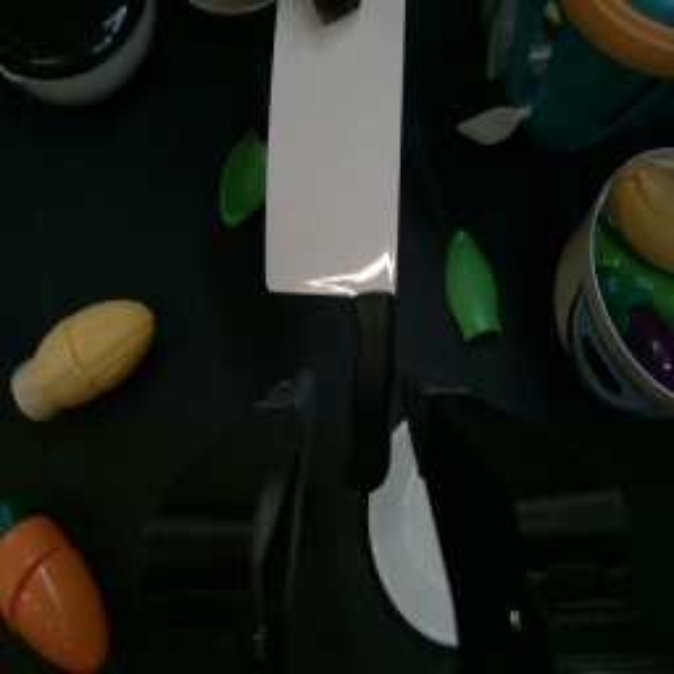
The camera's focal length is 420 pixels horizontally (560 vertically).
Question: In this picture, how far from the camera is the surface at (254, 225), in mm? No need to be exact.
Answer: 287 mm

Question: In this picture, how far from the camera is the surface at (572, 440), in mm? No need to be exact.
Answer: 262 mm

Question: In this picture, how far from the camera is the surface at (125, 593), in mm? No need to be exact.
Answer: 233 mm

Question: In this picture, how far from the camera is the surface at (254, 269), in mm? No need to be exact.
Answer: 280 mm

